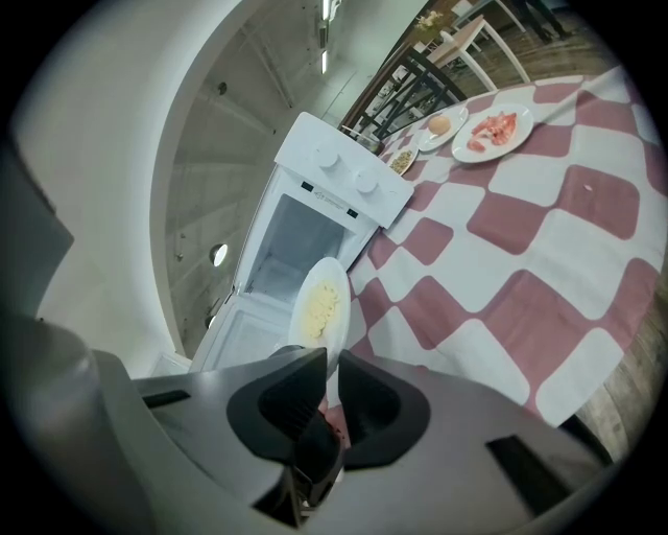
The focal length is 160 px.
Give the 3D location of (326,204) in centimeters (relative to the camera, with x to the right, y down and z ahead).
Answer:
(-1.5, -11.8, 28.6)

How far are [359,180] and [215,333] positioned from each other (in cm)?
39.3

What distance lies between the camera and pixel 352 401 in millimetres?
83

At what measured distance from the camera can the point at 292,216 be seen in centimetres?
51.8

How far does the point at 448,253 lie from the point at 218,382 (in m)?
0.24

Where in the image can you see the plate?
[320,301]

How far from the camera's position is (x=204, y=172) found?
2056 millimetres

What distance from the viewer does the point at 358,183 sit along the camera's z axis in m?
0.24

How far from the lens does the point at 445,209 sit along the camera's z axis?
0.20 m

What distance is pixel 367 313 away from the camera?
0.27 m

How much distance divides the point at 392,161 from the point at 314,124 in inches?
13.26

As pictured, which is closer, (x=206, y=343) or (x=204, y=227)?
(x=206, y=343)

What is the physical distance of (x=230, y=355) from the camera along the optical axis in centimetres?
25.8

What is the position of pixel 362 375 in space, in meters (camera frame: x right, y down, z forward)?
(0.015, 0.058, 0.075)

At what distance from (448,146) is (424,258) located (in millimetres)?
249

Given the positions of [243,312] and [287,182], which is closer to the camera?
[287,182]

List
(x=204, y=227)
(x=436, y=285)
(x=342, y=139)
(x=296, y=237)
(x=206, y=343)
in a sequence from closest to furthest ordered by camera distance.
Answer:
(x=436, y=285)
(x=342, y=139)
(x=206, y=343)
(x=296, y=237)
(x=204, y=227)

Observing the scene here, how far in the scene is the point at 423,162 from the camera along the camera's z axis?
292mm
